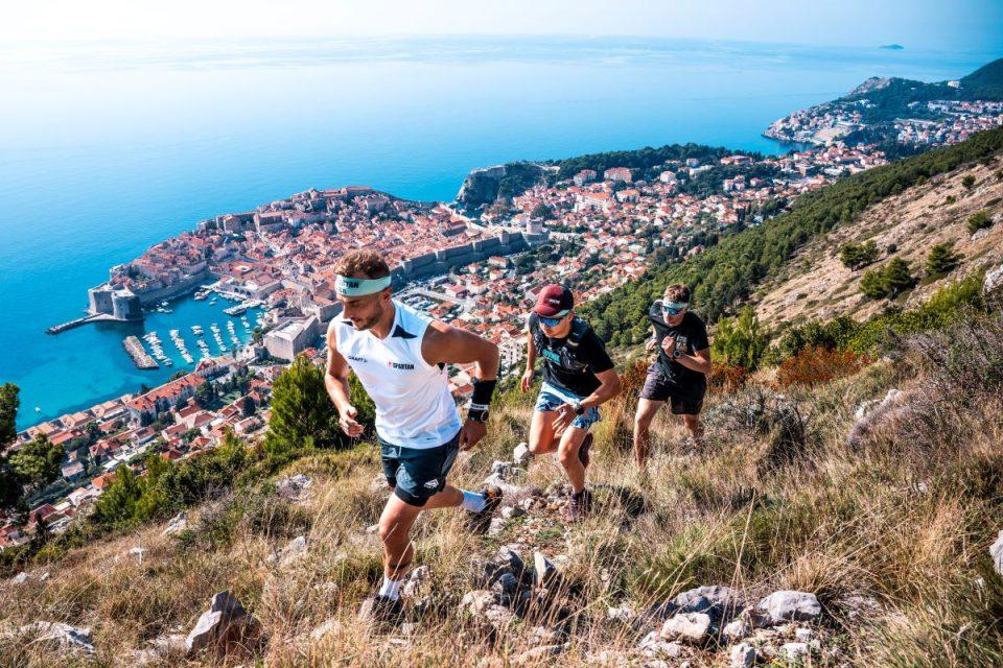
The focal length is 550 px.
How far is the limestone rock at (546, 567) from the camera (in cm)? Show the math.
Edge pixels: (542, 554), (542, 587)
Actual span: about 12.6 cm
Apparent span = 587 - 554 = 33 px
Depth = focal length * actual span / apparent span = 550 * 12.6 / 33 = 210.0 cm
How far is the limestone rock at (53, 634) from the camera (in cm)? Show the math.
Edge pixels: (19, 629), (95, 647)
Actual span: about 26.1 cm
Apparent span = sqrt((95 - 19)^2 + (647 - 629)^2) = 78 px
Depth = focal length * actual span / apparent span = 550 * 26.1 / 78 = 184.0 cm
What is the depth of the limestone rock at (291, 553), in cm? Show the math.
Edge pixels: (276, 562), (309, 543)
Actual span: about 16.3 cm
Apparent span = sqrt((309 - 276)^2 + (562 - 543)^2) = 38 px
Depth = focal length * actual span / apparent span = 550 * 16.3 / 38 = 235.9 cm
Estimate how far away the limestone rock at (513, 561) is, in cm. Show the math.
Edge pixels: (501, 547), (524, 572)
Actual span: about 13.6 cm
Apparent span = sqrt((524 - 501)^2 + (572 - 547)^2) = 34 px
Depth = focal length * actual span / apparent span = 550 * 13.6 / 34 = 220.0 cm
